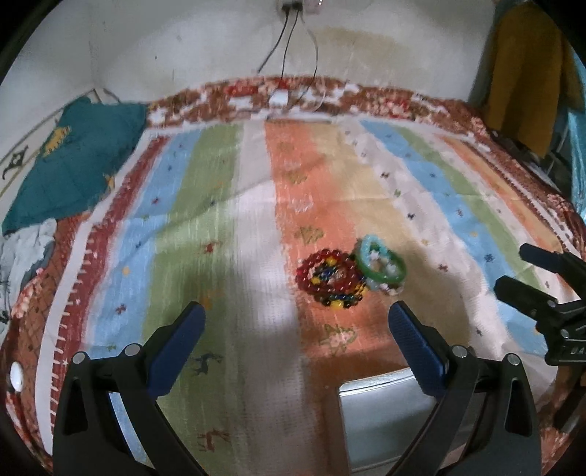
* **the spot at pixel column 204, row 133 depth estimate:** 0.546 meters.
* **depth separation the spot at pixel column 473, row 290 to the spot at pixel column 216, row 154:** 0.212 meters.
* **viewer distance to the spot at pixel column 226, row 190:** 0.374 meters.
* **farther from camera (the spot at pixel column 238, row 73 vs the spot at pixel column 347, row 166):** The spot at pixel column 238, row 73.
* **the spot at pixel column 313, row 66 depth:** 0.768 meters.
